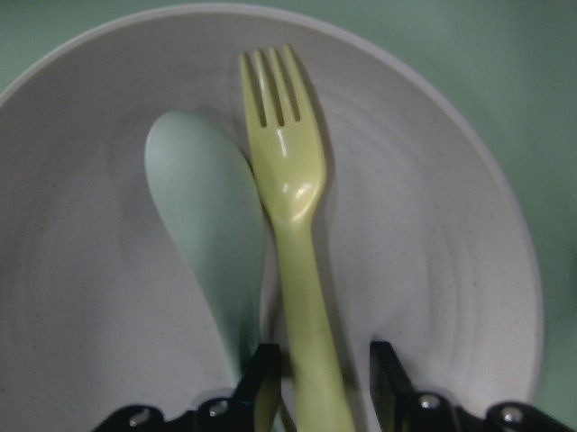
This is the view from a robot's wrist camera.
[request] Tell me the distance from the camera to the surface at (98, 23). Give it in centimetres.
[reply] 14.9 cm
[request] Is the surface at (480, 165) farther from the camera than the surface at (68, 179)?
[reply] nope
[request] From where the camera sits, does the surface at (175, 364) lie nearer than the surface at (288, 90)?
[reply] nope
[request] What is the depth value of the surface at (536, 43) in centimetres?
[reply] 13.5 cm
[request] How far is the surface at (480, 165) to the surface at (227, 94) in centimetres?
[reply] 8.2 cm
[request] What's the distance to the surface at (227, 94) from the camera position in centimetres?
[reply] 14.0 cm
